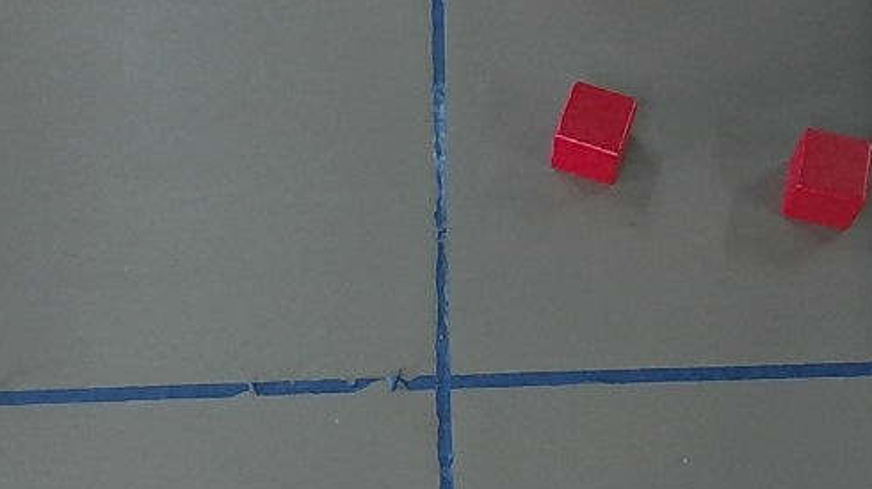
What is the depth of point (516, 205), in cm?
88.9
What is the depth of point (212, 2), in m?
0.95
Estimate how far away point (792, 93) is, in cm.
93.9
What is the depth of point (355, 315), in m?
0.85
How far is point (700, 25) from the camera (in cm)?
96.4
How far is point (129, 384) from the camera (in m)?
0.82
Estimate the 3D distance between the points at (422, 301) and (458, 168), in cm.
10.8
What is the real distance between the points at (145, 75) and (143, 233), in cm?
13.1
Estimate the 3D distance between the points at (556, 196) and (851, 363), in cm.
23.9
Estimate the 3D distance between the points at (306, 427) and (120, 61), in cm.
32.4
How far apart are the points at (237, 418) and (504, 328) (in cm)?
18.9
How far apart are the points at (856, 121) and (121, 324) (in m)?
0.56
